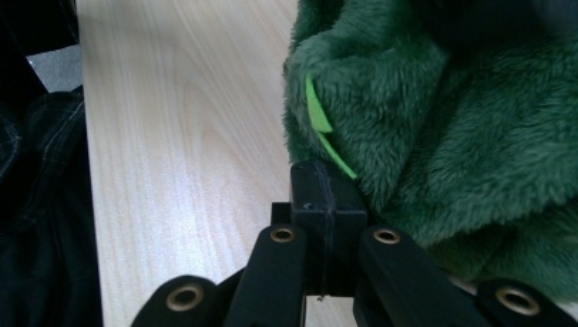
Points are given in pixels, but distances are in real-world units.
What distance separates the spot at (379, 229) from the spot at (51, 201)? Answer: approx. 28.1cm
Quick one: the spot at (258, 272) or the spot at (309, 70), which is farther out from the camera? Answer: the spot at (309, 70)
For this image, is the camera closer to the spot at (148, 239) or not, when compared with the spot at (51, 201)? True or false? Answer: true
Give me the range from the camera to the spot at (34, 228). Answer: approx. 23.8cm
